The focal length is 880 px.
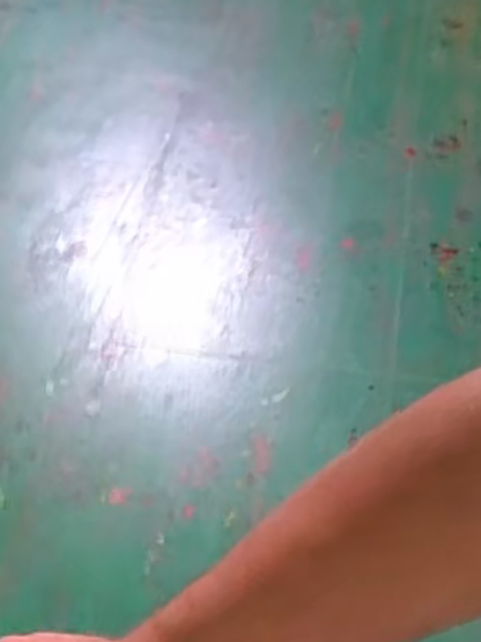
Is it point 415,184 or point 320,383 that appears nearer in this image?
point 320,383

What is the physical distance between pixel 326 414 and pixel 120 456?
6.46 inches

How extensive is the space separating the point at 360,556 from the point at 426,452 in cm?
5.6

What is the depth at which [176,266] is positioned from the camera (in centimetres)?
83.9

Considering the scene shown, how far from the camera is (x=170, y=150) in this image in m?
0.99

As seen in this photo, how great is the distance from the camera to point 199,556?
0.59 metres

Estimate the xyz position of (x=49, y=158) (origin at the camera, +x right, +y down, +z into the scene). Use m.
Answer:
(-0.207, -0.174, 1.011)

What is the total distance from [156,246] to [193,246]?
0.117 feet

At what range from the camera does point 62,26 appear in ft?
4.14

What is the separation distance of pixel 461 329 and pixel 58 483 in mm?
364

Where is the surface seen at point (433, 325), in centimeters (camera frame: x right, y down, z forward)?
(16.9, 0.4, 77.0)

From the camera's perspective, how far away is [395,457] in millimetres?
378

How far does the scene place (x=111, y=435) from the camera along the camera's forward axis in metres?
0.70

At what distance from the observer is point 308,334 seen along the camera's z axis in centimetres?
76.9

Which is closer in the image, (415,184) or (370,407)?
(370,407)

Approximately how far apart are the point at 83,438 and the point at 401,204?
415mm

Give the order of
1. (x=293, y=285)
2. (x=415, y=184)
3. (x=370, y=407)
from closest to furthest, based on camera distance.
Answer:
(x=370, y=407), (x=293, y=285), (x=415, y=184)

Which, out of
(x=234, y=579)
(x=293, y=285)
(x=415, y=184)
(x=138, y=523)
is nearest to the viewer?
(x=234, y=579)

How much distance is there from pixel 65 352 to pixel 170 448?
0.15 m

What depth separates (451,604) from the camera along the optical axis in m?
0.39

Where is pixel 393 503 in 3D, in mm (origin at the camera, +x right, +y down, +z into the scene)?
(67, 79, 374)

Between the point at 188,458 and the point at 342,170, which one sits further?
the point at 342,170

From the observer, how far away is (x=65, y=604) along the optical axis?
57.4 centimetres
